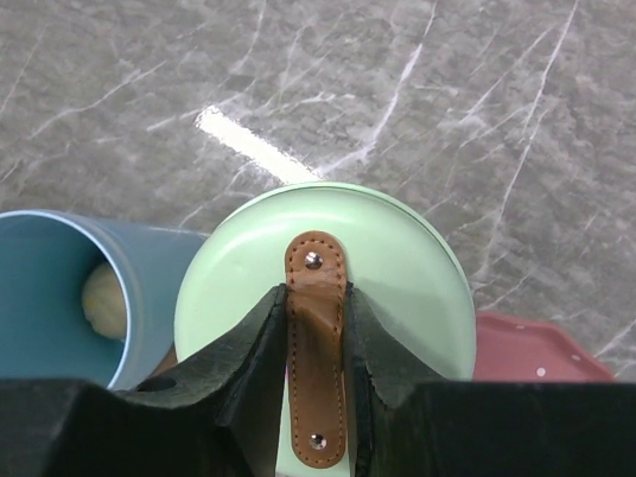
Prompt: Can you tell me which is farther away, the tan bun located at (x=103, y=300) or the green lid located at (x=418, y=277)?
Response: the tan bun

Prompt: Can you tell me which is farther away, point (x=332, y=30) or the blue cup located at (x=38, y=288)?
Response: point (x=332, y=30)

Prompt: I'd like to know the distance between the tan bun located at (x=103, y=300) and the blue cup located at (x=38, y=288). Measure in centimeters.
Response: 4.6 cm

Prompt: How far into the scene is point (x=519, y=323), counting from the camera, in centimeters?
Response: 32.5 cm

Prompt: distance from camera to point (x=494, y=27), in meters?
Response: 0.353 m

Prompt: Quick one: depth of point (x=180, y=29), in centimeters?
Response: 38.1 cm

